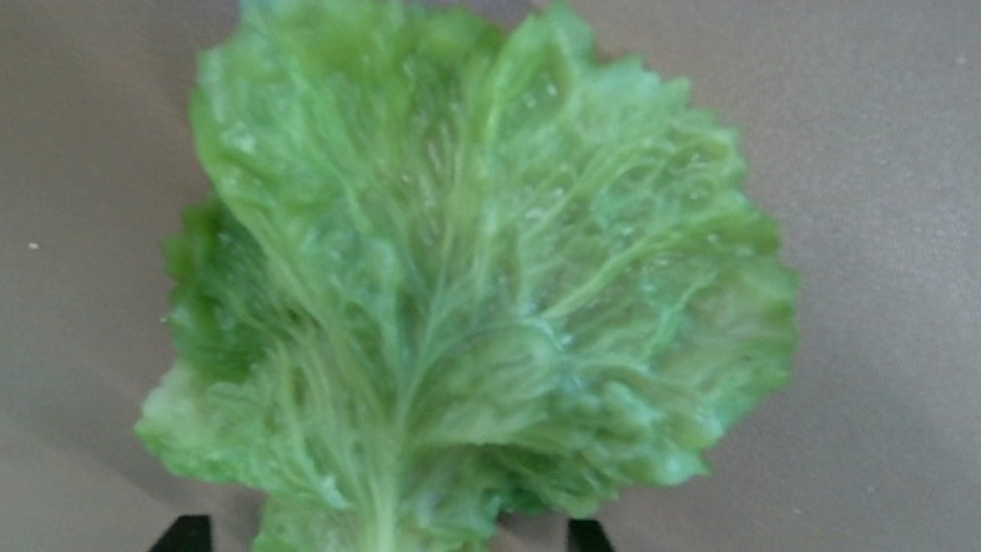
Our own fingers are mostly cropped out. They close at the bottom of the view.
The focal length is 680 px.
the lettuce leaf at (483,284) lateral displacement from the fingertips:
1.8 cm right
